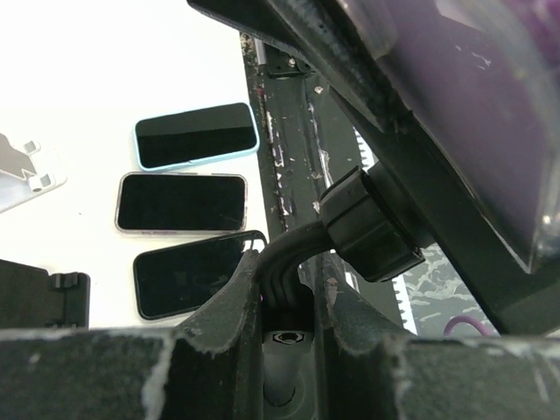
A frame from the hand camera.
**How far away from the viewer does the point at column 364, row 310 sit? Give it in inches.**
3.4 in.

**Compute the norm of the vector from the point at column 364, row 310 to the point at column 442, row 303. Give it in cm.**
38.9 cm.

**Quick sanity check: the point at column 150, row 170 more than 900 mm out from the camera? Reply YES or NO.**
NO.

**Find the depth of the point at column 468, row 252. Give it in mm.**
67 mm.

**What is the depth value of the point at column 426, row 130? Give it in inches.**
2.9 in.

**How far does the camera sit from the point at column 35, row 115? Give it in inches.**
19.4 in.

